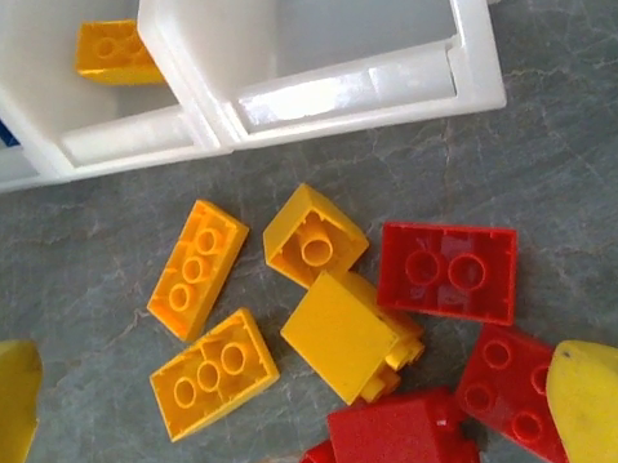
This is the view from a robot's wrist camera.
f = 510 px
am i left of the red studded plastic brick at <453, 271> yes
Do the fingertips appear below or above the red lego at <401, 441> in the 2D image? above
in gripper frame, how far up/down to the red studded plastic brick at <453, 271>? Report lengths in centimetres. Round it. down: 4 centimetres
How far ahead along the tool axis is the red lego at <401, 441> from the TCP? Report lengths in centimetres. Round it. 4 centimetres
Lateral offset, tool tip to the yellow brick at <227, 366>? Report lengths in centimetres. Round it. left: 3 centimetres
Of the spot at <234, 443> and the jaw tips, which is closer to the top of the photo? the jaw tips
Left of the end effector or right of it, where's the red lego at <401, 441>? right
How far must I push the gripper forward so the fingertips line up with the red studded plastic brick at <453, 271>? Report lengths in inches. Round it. 3 inches
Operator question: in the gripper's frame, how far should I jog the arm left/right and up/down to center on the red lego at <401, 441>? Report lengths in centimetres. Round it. right: 4 centimetres / down: 8 centimetres
